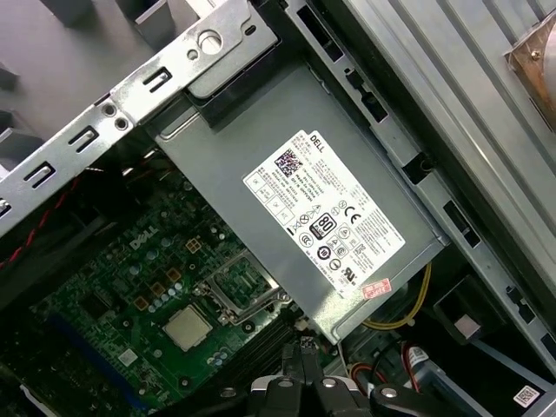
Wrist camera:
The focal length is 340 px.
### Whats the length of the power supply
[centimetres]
11.7

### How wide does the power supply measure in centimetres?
8.0

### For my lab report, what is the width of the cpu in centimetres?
3.3

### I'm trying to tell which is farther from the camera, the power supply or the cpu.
cpu

